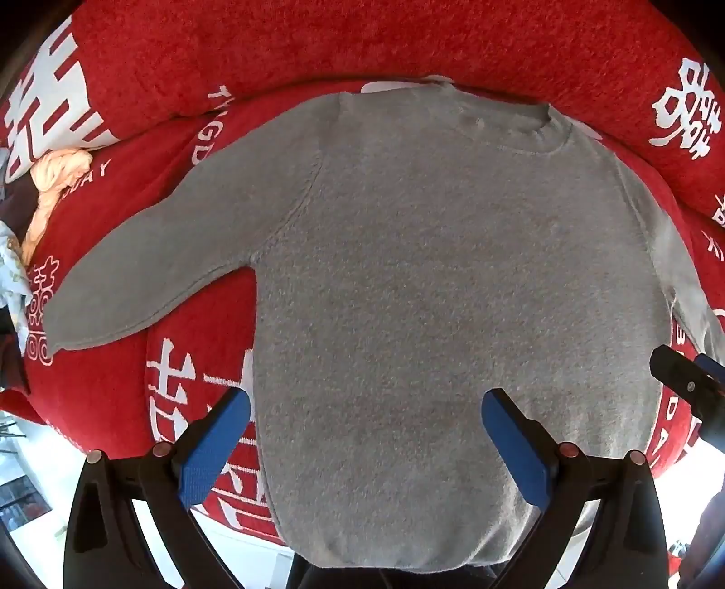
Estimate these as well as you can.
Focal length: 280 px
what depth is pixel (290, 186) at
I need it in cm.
20.6 cm.
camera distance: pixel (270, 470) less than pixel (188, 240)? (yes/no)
Yes.
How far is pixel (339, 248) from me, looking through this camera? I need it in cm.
19.6 cm.
